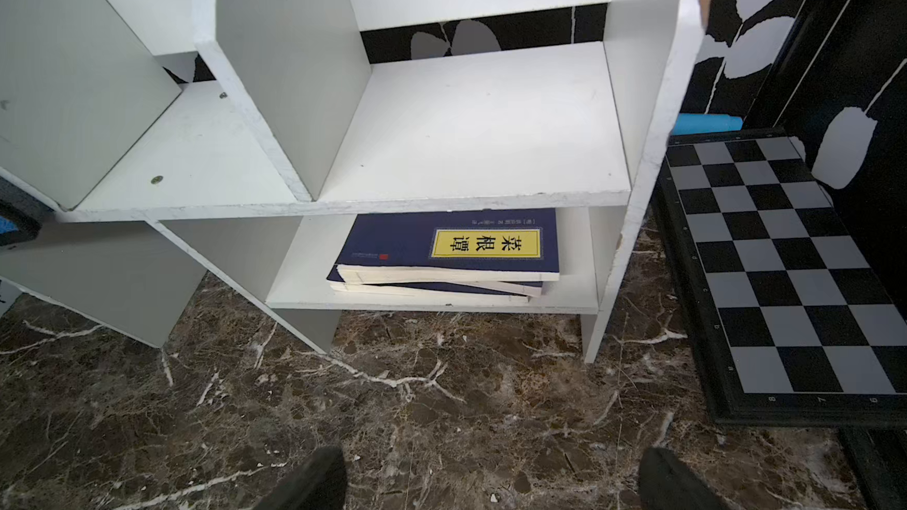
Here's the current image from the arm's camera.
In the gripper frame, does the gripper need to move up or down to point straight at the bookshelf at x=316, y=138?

Up

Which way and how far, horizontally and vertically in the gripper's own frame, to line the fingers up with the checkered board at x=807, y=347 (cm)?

Right 29.9 centimetres; down 12.4 centimetres

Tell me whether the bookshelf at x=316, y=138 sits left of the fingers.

Yes

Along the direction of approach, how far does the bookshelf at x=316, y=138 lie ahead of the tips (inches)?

6.2 inches

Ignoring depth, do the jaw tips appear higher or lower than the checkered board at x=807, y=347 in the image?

Lower

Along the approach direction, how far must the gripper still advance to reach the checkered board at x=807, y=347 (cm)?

19.9 centimetres

